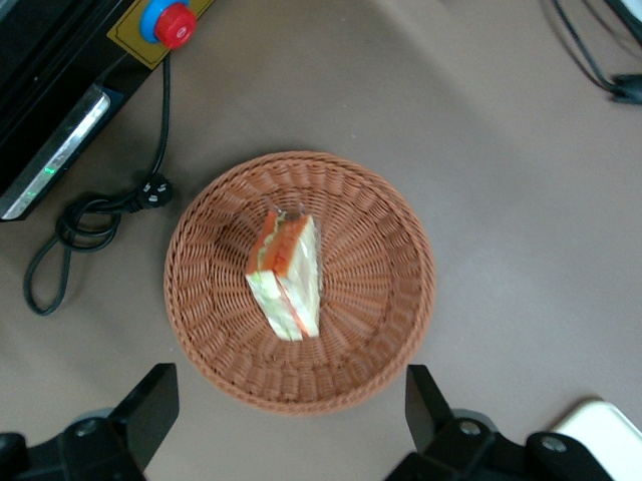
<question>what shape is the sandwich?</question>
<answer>a triangular wedge</answer>
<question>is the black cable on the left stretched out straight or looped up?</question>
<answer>it's looped up in a loose coil.</answer>
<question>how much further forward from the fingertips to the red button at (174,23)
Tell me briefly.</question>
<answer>About 233 mm.</answer>
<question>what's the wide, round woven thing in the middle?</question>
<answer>it's a wicker basket.</answer>
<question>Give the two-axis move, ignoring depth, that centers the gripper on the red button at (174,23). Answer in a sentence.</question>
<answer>124 mm to the left and 222 mm up should do it.</answer>
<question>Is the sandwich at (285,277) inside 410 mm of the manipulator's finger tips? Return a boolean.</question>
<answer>True</answer>
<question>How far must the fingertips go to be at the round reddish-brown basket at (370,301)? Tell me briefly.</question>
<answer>309 mm, roughly.</answer>
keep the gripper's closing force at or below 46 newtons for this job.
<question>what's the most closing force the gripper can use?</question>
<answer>46 newtons</answer>
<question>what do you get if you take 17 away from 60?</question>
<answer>you get 43.</answer>
